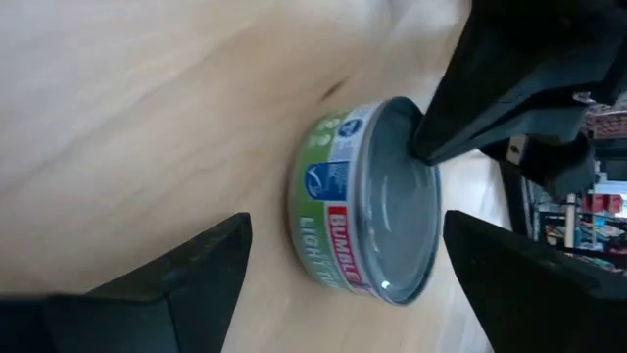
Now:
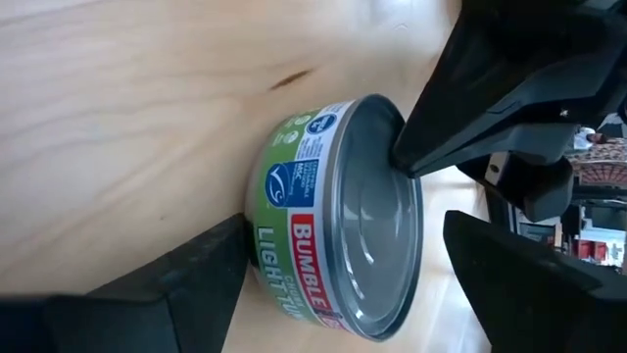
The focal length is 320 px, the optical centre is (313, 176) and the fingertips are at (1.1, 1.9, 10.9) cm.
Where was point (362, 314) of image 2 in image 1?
[389, 284]
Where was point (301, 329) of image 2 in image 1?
[337, 297]
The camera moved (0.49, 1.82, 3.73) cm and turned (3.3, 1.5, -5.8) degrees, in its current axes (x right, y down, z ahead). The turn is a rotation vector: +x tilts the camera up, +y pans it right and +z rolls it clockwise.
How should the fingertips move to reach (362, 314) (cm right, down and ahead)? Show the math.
In image 1: (389, 284)
Lens distortion: small
With the camera's turn undone = (389, 284) rotated by (-3.3, -1.5, 5.8) degrees = (369, 311)
Disparity in x = 369 - 362 = 7 px, too small to triangulate
Depth ≈ 10.3 cm
Right of the camera = (x - centre x) × depth / focal length = (362 - 313) × 10.3 / 320 = 1.6 cm
Down from the camera = (y - centre y) × depth / focal length = (314 - 176) × 10.3 / 320 = 4.4 cm
From the fingertips = (right, down, depth) - fingertips = (1.6, 4.4, 10.3) - (1.1, 1.9, 10.9) = (0.5, 2.5, -0.6) cm
Between the fingers? no
